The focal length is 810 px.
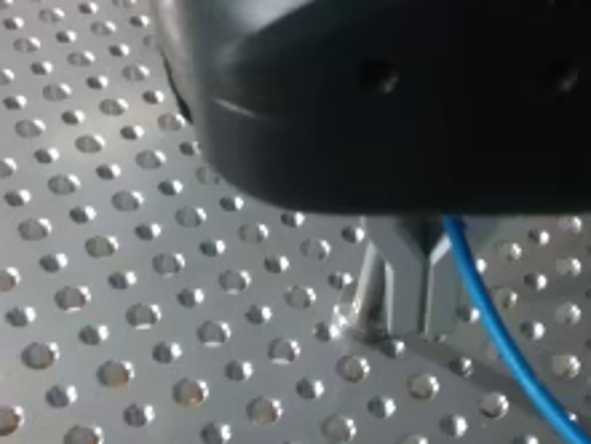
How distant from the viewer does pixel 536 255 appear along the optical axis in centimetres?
25.9

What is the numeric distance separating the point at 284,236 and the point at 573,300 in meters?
0.093

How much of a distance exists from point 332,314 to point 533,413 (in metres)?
0.063

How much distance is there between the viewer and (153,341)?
0.734 feet

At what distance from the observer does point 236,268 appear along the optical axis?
244 millimetres

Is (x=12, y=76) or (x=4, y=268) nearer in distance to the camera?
(x=4, y=268)

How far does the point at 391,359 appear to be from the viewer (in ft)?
0.743

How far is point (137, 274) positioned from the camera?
239mm

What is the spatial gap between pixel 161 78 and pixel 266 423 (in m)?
0.143

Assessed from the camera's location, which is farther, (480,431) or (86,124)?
(86,124)

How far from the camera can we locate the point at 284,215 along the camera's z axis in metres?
0.262

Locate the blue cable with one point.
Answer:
(533, 397)

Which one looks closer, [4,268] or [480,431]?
[480,431]

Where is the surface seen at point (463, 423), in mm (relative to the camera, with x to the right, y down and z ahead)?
(46, 55, 214)

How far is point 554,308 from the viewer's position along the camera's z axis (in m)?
0.245

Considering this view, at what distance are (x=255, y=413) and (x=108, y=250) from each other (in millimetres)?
71

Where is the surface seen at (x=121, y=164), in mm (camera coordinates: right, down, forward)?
(-55, -18, 269)

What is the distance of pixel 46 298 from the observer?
0.230 m
